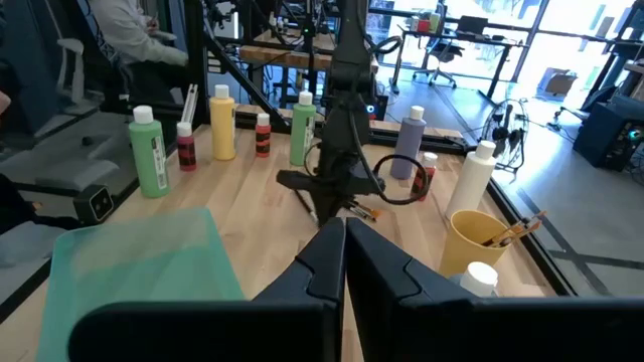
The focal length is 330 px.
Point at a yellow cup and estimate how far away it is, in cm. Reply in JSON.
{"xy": [475, 225], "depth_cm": 47.6}
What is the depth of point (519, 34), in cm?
405.7
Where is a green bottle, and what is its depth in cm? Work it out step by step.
Pixel: (146, 135)
Opposite edges: (141, 105), (155, 197)
Apparent size = √((155 - 141)² + (197 - 105)²) = 93 px
Physical size ≈ 16.3 cm
Depth = focal length · physical size / apparent size = 330 · 16.3 / 93 = 57.8 cm
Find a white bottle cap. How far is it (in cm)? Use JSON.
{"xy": [479, 280], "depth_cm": 36.8}
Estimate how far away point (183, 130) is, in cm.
63.8
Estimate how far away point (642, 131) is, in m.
2.660
